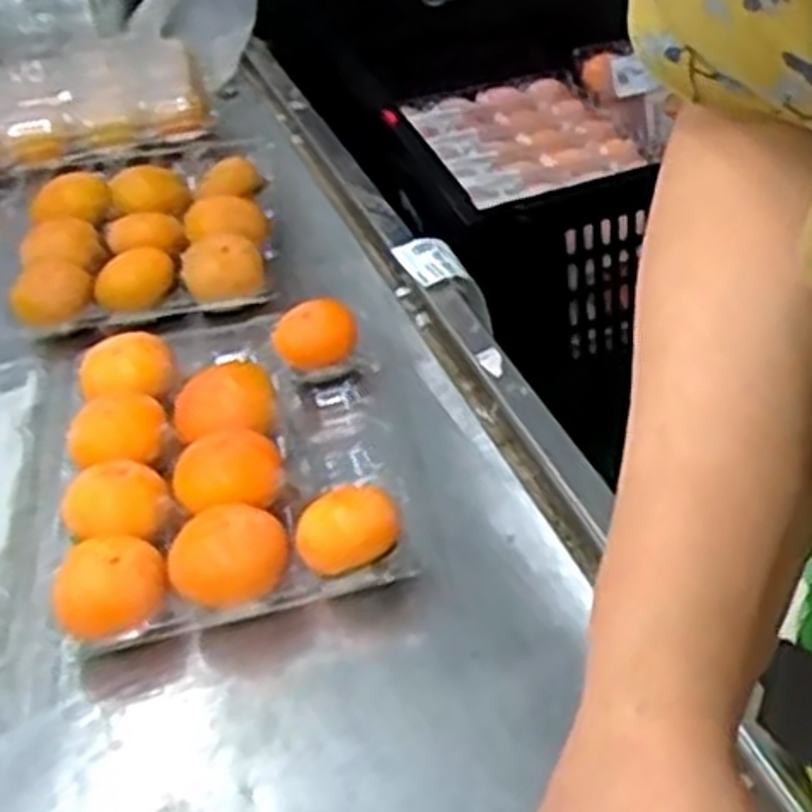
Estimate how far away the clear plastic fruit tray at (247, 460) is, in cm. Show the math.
Opposite edges: (50, 584), (398, 503)
Real size ~ 18.5 cm
Apparent size = sqrt((398 - 50)**2 + (584 - 503)**2) = 357 px
Focal length ~ 1110 px
Distance = focal length * real size / apparent size = 1110 * 18.5 / 357 = 57.5 cm
